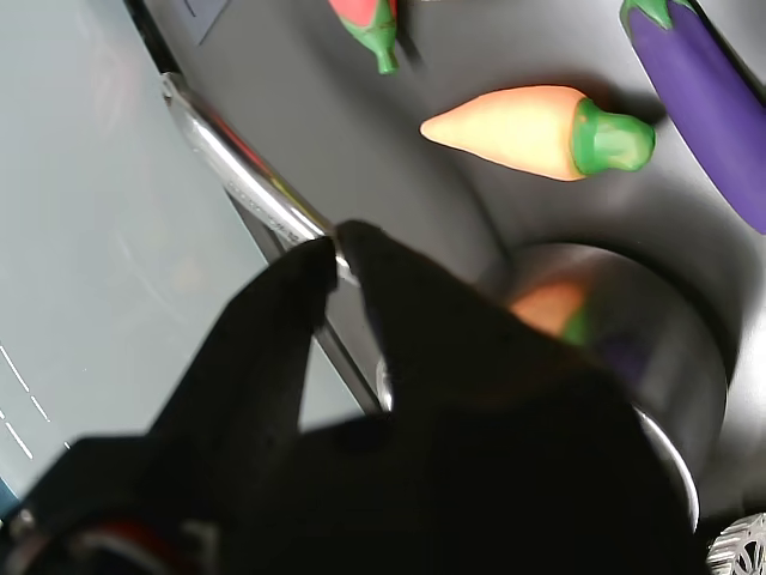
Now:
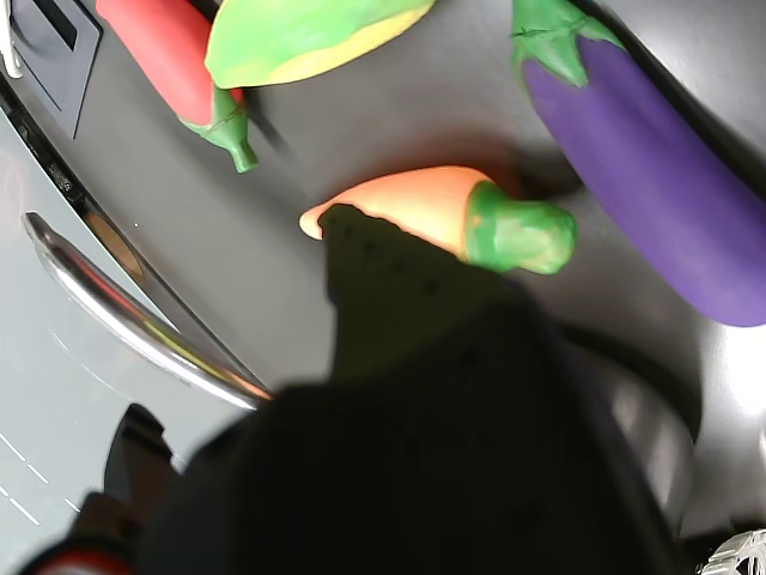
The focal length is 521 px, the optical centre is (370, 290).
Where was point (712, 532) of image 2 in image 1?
[724, 513]
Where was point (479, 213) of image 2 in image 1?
[585, 114]
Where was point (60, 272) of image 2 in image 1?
[194, 122]
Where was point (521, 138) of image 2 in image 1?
[617, 75]
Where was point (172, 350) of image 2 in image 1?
[292, 204]
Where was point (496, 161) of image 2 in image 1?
[594, 88]
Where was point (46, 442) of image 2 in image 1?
[100, 317]
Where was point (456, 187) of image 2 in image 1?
[566, 99]
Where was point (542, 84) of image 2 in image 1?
[640, 25]
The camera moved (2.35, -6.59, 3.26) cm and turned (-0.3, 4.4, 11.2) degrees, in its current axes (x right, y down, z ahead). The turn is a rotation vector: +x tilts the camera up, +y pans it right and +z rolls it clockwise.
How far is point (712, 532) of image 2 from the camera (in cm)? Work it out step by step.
Same point in image 1: (724, 513)
Lens distortion: too large to triangulate
Depth by eye ≈ 27.6 cm
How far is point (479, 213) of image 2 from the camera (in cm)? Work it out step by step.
Same point in image 1: (585, 114)
Lens distortion: too large to triangulate
Depth by eye ≈ 17.0 cm
